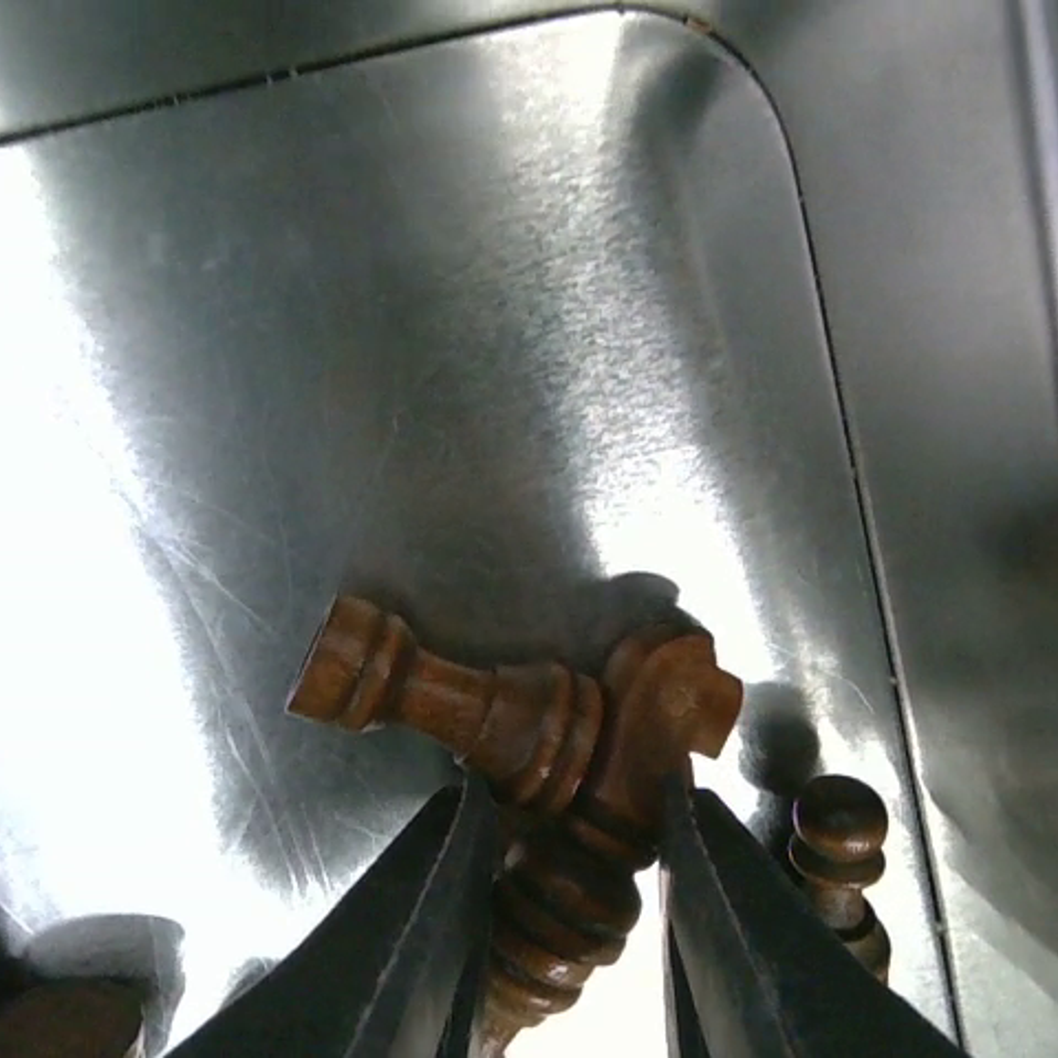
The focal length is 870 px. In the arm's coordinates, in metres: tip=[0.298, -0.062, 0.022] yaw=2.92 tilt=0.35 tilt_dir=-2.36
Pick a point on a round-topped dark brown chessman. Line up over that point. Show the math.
Round-topped dark brown chessman: at (516, 721)
Spot straight below the gripper: (578, 832)
Gap right in the picture ≈ -0.006 m
Gap up in the picture ≈ 0.013 m
Picture right, in the arm's axes = (cos(yaw), sin(yaw)) = (cos(2.92), sin(2.92)) = (-0.976, 0.220)
Picture up, in the arm's axes = (-sin(yaw), cos(yaw)) = (-0.220, -0.976)
Move = gap right · picture right + gap up · picture up = -0.006 · (-0.976, 0.220) + 0.013 · (-0.220, -0.976) = (0.003, -0.014) m
Goal = tip + move = (0.298, -0.062) + (0.003, -0.014) = (0.301, -0.076) m
Distance to move = √(0.003² + (-0.014)²) = 0.014 m
Lined up before the move (within 0.02 m)? 0.014 < 0.02, so yes
